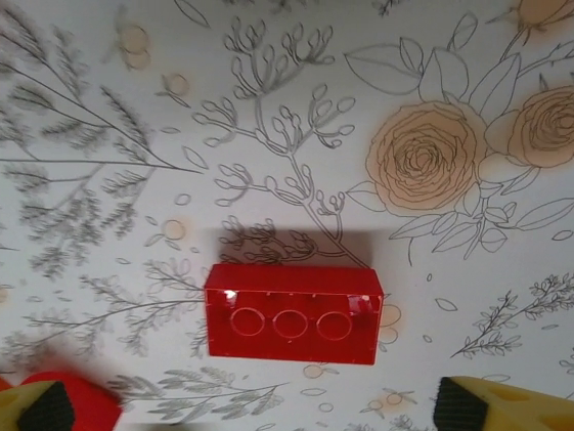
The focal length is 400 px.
Centering the tool tip on the glossy red brick at (293,326) calls for a sideways translation of 16 mm to the right.
Along where the gripper points, the separation between its tips and the glossy red brick at (293,326) is 54 mm.
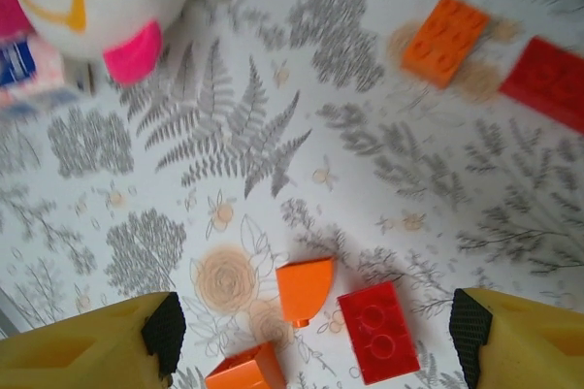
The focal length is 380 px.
Centering the tool tip on the orange wedge calls for a sideways translation of 4 mm to the left.
Along where the gripper points, the separation between its tips and the orange wedge is 86 mm.
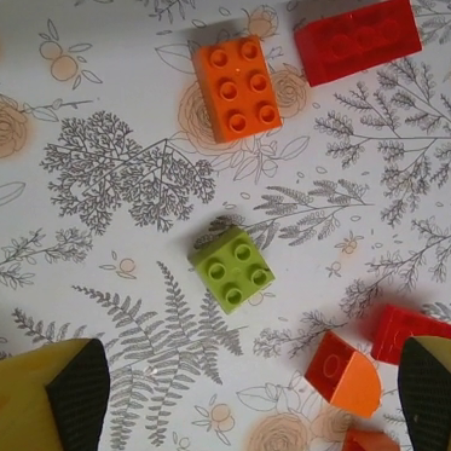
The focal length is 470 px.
Centering the tool tip on the loose green brick at (232,270) calls for a sideways translation of 8 mm to the left.
Along where the gripper points, the separation between its tips and the loose green brick at (232,270) is 127 mm.
